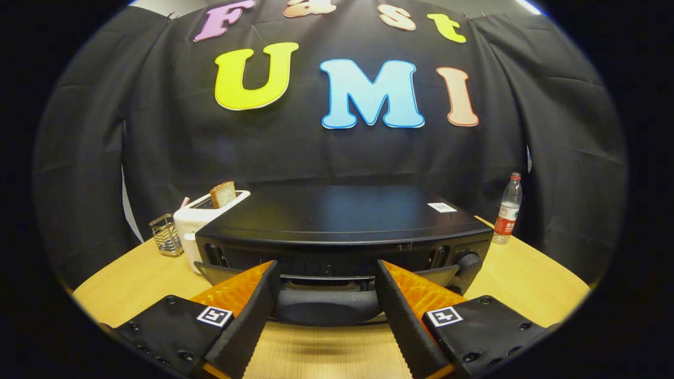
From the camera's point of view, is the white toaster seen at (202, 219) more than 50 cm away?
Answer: nope
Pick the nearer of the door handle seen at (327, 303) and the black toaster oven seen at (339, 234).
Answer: the door handle
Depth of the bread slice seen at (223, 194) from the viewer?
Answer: 38.7 cm
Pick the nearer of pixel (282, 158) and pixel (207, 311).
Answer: pixel (207, 311)
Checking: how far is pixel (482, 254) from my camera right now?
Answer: 17.9 cm
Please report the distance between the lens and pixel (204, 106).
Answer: 56.1 cm
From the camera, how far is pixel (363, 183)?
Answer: 66.0 cm
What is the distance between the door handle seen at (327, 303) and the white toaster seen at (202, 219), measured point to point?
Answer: 25.2 cm
